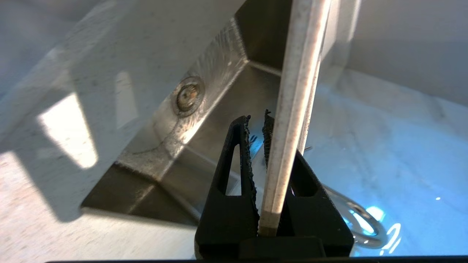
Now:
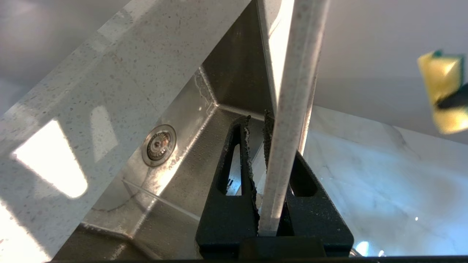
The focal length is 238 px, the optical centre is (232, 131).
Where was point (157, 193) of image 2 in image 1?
[184, 142]
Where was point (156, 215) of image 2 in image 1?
[182, 162]
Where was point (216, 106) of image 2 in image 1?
[246, 62]
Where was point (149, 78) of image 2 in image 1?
[187, 20]
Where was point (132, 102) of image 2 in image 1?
[170, 44]
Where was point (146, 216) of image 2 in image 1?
[173, 162]
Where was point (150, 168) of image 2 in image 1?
[178, 118]
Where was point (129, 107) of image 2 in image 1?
[168, 49]
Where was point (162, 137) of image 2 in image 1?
[191, 89]
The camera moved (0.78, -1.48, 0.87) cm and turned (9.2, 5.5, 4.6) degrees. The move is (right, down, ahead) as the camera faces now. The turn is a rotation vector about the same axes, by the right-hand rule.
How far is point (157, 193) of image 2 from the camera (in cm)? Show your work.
Match in image 1: (184, 142)
Lens distortion: small
With the camera's turn undone = (184, 142) rotated by (-9.2, -5.5, -4.6) degrees = (161, 187)
Parallax in y = 187 - 193 = -6 px, too small to triangulate
Depth by eye ≈ 65.9 cm
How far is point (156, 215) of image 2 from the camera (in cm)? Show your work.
Match in image 1: (182, 162)
Lens distortion: small
With the camera's turn undone = (182, 162) rotated by (-9.2, -5.5, -4.6) degrees = (160, 209)
Parallax in y = 209 - 215 = -6 px, too small to triangulate
Depth by eye ≈ 63.9 cm
